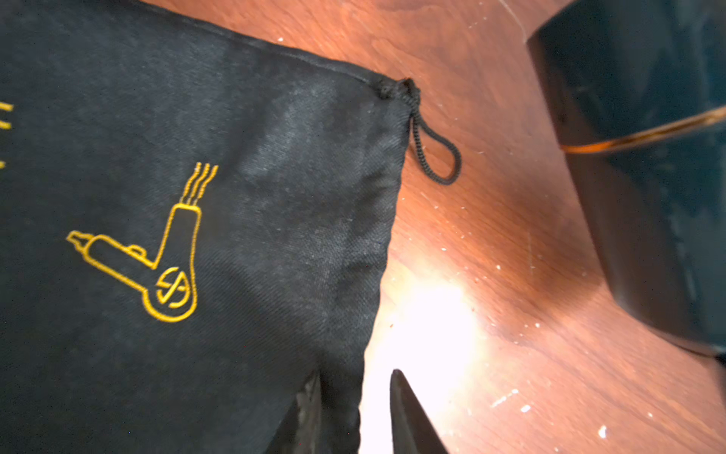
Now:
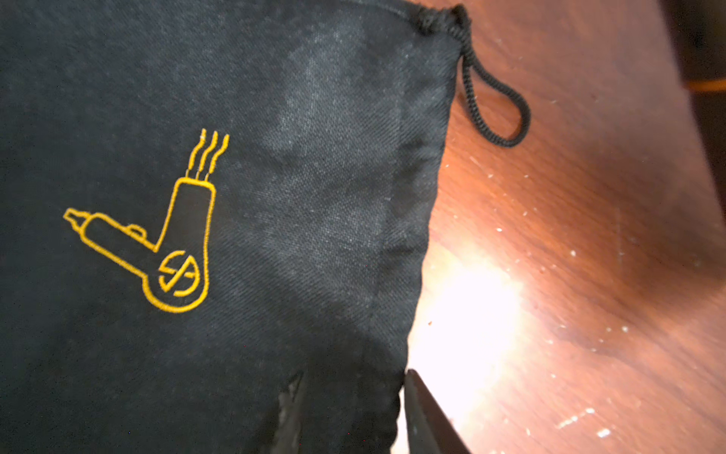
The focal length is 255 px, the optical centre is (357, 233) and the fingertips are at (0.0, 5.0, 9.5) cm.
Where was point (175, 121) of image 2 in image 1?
[176, 157]
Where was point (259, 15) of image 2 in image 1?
[250, 72]
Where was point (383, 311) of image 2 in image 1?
[340, 326]
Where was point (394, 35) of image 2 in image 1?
[359, 96]
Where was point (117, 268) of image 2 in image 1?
[119, 284]
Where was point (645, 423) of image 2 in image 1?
[554, 399]
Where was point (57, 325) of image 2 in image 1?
[60, 335]
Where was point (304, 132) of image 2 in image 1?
[279, 162]
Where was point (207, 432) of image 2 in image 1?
[200, 427]
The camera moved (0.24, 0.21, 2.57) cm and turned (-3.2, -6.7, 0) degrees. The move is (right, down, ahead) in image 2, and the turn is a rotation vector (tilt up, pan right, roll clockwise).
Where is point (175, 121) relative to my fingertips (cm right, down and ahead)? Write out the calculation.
Match in image 1: (176, 157)
Lens distortion: small
Without the rotation = (176, 157) rotated by (3.2, 6.7, 0) degrees = (215, 147)
Shift in x = 215 - 175 = 40 px
Pixels from centre = 215 - 357 = -142 px
Depth = (focal length * move right - pixels from centre * move ahead) / shift = (255 * 0.24 - (-142) * 2.57) / 40 = (61.2 - (-364.94)) / 40 = 426.14 / 40 = 10.7 cm
Right of the camera ≈ -7.7 cm
Down from the camera ≈ -4.4 cm
From the fingertips = (right, down, depth) - fingertips = (-7.7, -4.4, 10.7) - (0.0, 5.0, 9.5) = (-7.7, -9.4, 1.2) cm
Would the fingertips close on that exact spot? no
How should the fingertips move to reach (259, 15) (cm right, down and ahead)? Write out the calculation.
Match in image 1: (250, 72)
Lens distortion: small
Without the rotation = (250, 72) rotated by (3.2, 6.7, 0) degrees = (280, 59)
Shift in y = 59 - 15 = 44 px
Pixels from centre = 59 - 233 = -174 px
Depth = (focal length * move down - pixels from centre * move ahead) / shift = (255 * 0.21 - (-174) * 2.57) / 44 = (53.55 - (-447.18)) / 44 = 500.73 / 44 = 11.4 cm
Right of the camera ≈ -4.4 cm
Down from the camera ≈ -9.2 cm
From the fingertips = (right, down, depth) - fingertips = (-4.4, -9.2, 11.4) - (0.0, 5.0, 9.5) = (-4.4, -14.2, 1.9) cm
Would the fingertips close on that exact spot? no
